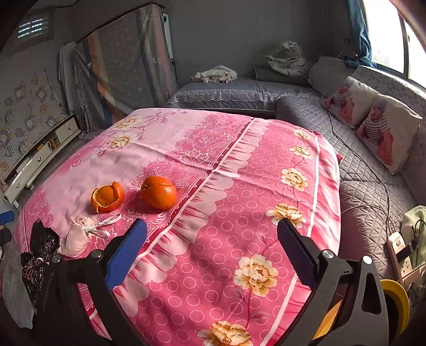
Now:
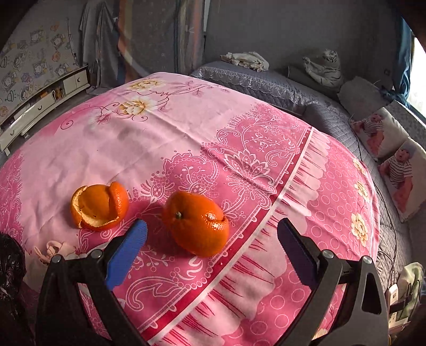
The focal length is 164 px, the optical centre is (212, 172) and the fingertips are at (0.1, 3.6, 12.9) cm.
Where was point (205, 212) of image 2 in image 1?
[159, 182]
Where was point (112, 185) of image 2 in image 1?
[113, 183]
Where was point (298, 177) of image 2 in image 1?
[231, 156]
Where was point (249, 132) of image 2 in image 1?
[198, 137]
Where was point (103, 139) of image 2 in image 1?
[105, 166]
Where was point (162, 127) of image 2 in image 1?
[140, 149]
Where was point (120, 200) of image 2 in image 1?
[119, 190]
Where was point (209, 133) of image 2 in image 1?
[170, 146]
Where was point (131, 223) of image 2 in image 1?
[127, 204]
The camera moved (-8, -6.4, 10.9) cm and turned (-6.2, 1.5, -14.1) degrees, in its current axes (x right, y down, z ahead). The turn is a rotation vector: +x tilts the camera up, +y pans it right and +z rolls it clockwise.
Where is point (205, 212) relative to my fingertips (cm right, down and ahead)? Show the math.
Match in image 1: (159, 182)
Lens distortion: small
Without the rotation = (159, 182) rotated by (6.2, -1.5, 14.1) degrees = (155, 151)
Disparity in y = 151 - 212 = -61 px
Pixels from centre = 151 - 172 = -21 px
Depth = (focal length · move down - pixels from centre · move ahead) / disparity = (164 · (-6.4) - (-21) · 10.9) / (-61) = (-1049.6 - (-228.9)) / (-61) = -820.7 / (-61) = 13.5 cm
Right of the camera = (x - centre x) · depth / focal length = (205 - 212) · 13.5 / 164 = -0.6 cm
Down from the camera = (y - centre y) · depth / focal length = (212 - 172) · 13.5 / 164 = 3.3 cm
Offset = (right, down, depth) - fingertips = (-0.6, 3.3, 13.5) - (0.1, 3.6, 12.9) = (-0.7, -0.3, 0.6) cm
Is that point where the fingertips would close? maybe
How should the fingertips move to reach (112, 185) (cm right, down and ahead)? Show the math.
Match in image 1: (113, 183)
Lens distortion: too large to triangulate
Estimated depth ≈ 13.7 cm
Right of the camera ≈ -9.7 cm
Down from the camera ≈ 1.2 cm
Offset = (right, down, depth) - fingertips = (-9.7, 1.2, 13.7) - (0.1, 3.6, 12.9) = (-9.8, -2.4, 0.8) cm
Is that point where the fingertips would close? no
